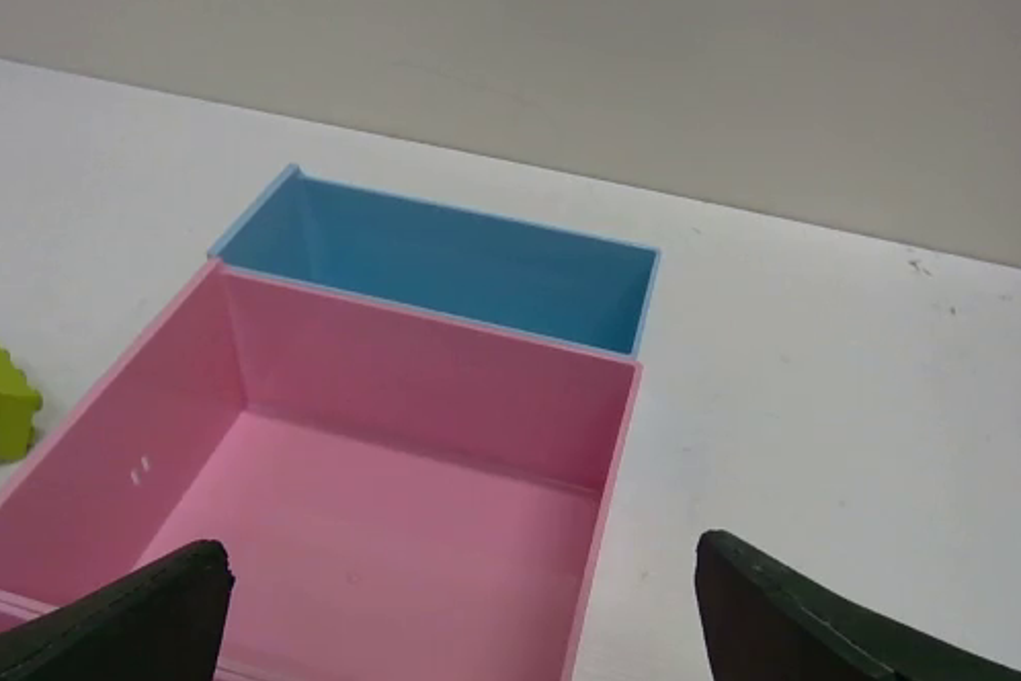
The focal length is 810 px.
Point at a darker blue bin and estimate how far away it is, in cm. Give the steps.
Location: (556, 284)
Edges: (246, 212), (645, 304)
Apparent size = √((645 - 246)² + (304 - 212)²) = 409 px
Real size ≈ 17.0 cm
Depth = focal length × real size / apparent size = 810 × 17.0 / 409 = 33.7 cm
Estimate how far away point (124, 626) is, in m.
0.107
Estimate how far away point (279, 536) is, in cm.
30.8
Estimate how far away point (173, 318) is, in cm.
28.3
